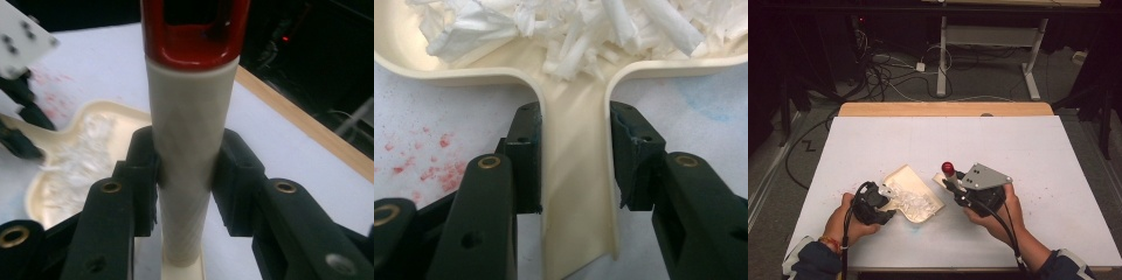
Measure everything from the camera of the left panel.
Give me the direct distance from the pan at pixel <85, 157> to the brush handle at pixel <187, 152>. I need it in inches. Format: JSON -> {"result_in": 8.5}
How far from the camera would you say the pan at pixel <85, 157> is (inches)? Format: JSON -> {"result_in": 10.4}
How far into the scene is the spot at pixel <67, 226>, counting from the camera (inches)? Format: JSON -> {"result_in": 2.6}
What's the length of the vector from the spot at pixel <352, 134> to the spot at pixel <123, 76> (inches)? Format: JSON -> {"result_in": 60.5}
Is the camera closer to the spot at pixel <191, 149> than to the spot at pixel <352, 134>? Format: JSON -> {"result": true}
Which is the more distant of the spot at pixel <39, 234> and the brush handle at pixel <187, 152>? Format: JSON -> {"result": "brush handle at pixel <187, 152>"}
